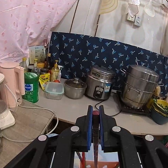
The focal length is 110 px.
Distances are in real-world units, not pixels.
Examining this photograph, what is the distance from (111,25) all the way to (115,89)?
2.335 feet

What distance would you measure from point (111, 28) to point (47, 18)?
2.219ft

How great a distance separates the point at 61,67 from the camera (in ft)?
3.607

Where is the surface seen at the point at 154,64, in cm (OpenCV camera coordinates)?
(76.0, -21.0, 95.7)

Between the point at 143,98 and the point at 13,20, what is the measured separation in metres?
1.062

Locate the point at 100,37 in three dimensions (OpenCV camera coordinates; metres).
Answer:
(0.174, -0.508, 1.065)

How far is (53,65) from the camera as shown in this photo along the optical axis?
1042mm

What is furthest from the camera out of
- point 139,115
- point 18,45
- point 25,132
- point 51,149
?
point 139,115

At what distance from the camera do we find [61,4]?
81.5cm

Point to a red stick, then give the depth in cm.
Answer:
(83,163), 26.2 cm

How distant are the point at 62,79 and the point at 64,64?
169 mm

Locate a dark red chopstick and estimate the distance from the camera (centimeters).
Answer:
(95, 141), 10.9 centimeters

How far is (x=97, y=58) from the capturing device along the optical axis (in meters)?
1.042

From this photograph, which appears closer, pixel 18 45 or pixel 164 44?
pixel 18 45

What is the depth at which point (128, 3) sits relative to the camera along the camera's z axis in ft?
2.321

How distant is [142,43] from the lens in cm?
101.3

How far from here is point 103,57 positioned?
40.46 inches

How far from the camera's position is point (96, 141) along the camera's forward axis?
0.360 ft

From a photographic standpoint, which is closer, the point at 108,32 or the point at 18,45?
the point at 18,45
